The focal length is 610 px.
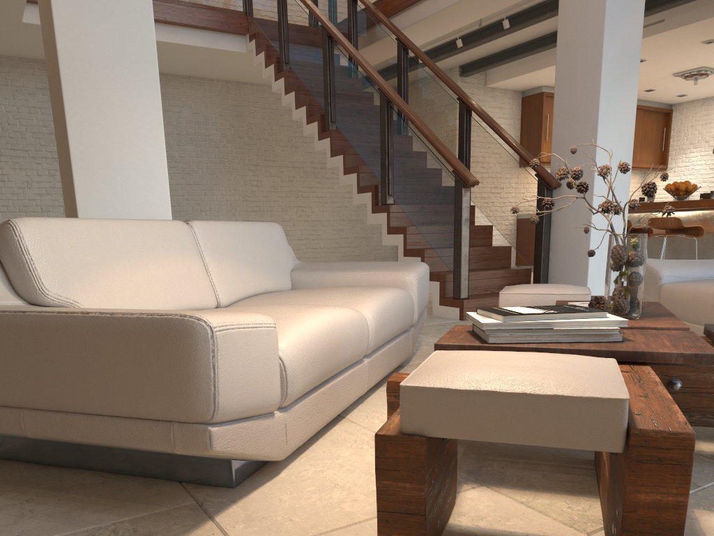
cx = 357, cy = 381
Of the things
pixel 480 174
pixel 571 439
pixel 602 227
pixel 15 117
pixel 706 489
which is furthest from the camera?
pixel 15 117

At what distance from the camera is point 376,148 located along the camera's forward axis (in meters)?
5.49

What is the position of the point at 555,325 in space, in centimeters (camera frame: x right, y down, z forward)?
(54, -15, 164)

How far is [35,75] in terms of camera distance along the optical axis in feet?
24.8

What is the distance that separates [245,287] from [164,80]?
697 cm

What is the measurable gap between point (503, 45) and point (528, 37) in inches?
15.4

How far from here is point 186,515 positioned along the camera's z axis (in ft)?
5.06

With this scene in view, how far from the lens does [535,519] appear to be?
1479mm

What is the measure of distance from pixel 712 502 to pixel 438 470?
0.78 meters

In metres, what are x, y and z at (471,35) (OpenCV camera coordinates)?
(1.40, -4.26, 7.48)

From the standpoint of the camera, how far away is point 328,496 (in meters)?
1.63

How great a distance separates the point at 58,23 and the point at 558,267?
12.9 ft

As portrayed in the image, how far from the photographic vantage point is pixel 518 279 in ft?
17.4

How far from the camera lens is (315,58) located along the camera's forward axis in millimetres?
6185

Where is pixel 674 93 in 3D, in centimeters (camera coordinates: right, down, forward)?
(528, -477, 1010)

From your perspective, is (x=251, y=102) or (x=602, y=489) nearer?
(x=602, y=489)

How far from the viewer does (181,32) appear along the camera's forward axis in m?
7.05

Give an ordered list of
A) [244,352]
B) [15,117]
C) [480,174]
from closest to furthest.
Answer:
[244,352]
[480,174]
[15,117]

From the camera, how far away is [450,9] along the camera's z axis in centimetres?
616

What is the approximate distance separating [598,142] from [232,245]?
3277 mm

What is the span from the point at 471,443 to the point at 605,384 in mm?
947

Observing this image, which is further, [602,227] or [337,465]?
[602,227]

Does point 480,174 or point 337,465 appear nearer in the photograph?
point 337,465
